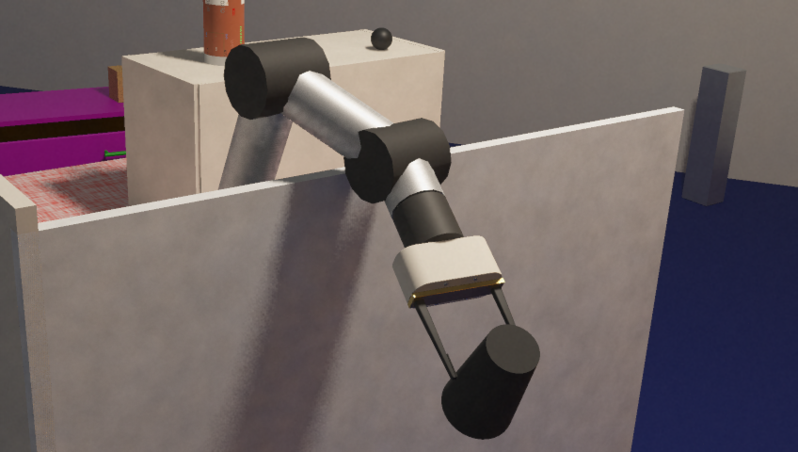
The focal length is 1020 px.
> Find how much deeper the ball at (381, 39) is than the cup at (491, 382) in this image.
2.8 ft
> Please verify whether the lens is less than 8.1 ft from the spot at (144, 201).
Yes
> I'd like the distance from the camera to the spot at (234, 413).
3.9 ft
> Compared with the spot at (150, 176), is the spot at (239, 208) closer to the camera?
Yes
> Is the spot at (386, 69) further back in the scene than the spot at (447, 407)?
Yes
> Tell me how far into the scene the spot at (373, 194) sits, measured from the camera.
3.7 ft
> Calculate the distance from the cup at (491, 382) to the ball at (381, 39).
3.3 ft
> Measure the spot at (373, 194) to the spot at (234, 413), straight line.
1.0 ft
